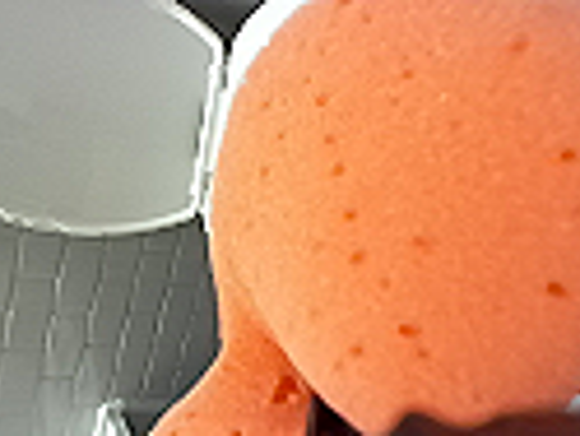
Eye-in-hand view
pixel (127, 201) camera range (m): 0.604
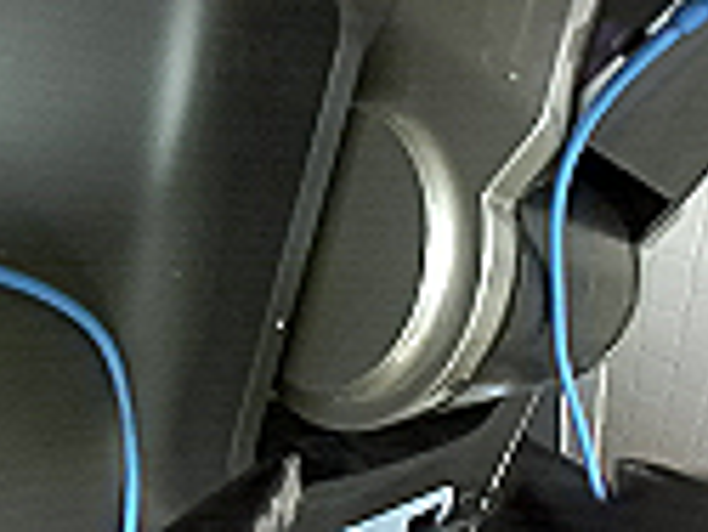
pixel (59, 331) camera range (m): 0.155
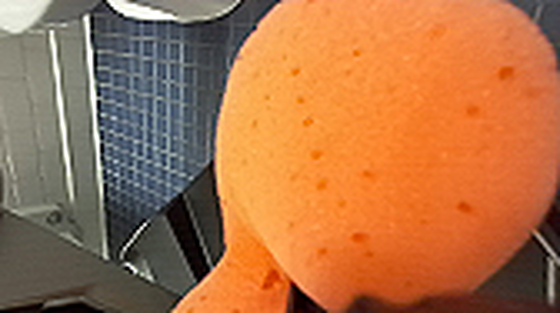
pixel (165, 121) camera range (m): 0.822
